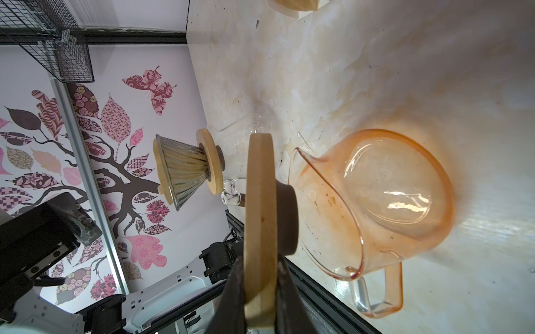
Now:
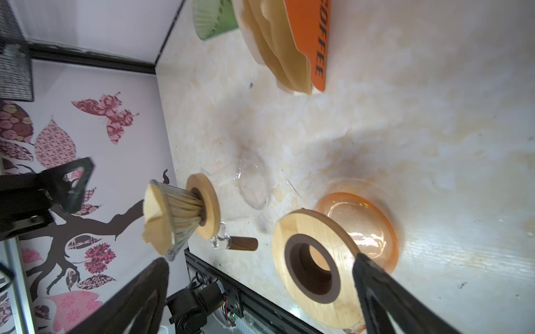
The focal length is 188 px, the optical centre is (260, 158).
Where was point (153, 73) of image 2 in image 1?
[185, 42]
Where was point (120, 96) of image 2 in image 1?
[159, 70]
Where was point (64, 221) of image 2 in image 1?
[129, 181]
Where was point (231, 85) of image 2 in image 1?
[241, 30]
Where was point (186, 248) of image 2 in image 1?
[227, 209]
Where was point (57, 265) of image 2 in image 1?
[128, 214]
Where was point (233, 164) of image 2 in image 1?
[249, 122]
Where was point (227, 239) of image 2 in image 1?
[237, 196]
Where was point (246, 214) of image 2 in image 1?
hidden
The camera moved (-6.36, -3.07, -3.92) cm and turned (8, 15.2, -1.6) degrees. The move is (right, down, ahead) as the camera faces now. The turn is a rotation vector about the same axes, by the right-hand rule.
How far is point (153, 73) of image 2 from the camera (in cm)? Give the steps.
Match in image 1: (185, 42)
Lens distortion: small, but non-square pixels can throw off triangulation
Depth ≈ 79.5 cm
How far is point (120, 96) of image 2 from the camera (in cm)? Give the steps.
Match in image 1: (159, 70)
Lens distortion: small, but non-square pixels can throw off triangulation
Depth ≈ 72.2 cm
